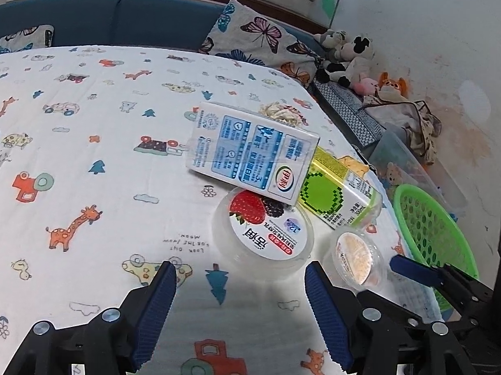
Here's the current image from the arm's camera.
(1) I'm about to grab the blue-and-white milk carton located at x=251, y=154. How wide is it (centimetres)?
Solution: I'd say 6.4 cm.
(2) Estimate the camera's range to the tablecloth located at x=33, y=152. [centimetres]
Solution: 19.3 cm.
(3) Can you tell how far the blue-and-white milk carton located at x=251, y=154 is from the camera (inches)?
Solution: Somewhere near 8.3 in.
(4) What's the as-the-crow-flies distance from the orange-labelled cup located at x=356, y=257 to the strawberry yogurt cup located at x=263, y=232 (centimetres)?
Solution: About 9.7 cm, straight-line.
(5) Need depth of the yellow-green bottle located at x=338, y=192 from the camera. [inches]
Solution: Maybe 9.3 in.
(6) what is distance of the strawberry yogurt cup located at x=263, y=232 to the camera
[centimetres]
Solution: Roughly 20.7 cm.
